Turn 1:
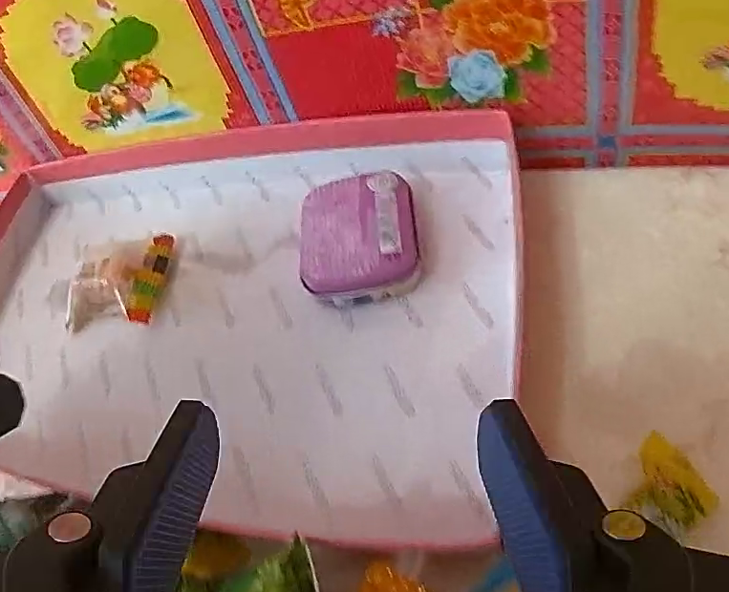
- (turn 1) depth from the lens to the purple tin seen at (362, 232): 9.0 in
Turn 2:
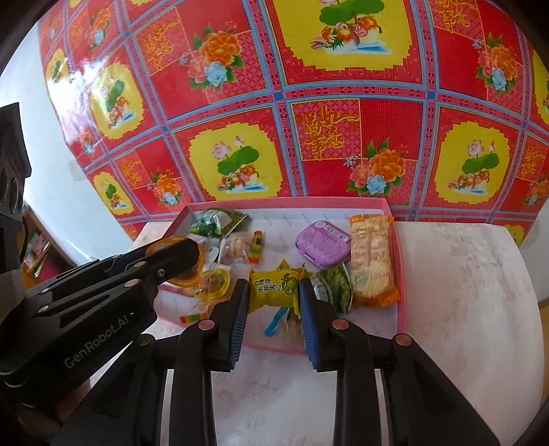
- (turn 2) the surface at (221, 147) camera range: 8.9 in
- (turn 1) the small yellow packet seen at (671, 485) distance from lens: 6.0 in
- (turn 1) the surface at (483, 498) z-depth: 7.0 in
